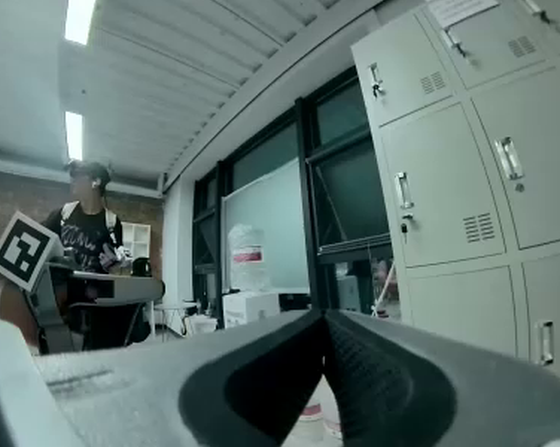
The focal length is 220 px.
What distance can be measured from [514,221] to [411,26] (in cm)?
74.7

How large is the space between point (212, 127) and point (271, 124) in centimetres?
86.7

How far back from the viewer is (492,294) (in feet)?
1.25

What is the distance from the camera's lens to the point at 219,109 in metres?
2.63

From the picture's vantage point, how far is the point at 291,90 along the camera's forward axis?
1.96 meters

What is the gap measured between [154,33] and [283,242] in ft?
7.34

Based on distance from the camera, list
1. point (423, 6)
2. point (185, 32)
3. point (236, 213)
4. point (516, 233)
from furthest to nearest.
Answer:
1. point (236, 213)
2. point (185, 32)
3. point (423, 6)
4. point (516, 233)

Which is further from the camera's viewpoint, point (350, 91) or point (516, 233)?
point (350, 91)

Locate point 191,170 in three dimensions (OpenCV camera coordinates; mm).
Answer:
(-1501, -855, 3682)

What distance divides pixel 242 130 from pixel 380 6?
6.429ft

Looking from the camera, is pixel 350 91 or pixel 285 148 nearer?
pixel 350 91

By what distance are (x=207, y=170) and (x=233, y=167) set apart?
62.4 centimetres

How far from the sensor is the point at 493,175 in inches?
15.09

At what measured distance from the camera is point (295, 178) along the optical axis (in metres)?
2.08

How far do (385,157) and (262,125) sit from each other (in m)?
2.19

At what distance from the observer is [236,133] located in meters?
2.66

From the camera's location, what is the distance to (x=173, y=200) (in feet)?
13.52

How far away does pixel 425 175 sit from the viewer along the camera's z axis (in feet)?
1.72

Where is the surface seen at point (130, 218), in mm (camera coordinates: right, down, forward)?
(-2942, -49, 4173)

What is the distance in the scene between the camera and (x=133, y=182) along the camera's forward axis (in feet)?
14.09

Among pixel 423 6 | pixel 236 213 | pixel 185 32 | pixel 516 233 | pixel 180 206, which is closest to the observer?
pixel 516 233

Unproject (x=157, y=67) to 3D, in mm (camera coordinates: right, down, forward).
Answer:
(-1300, -1499, 1876)
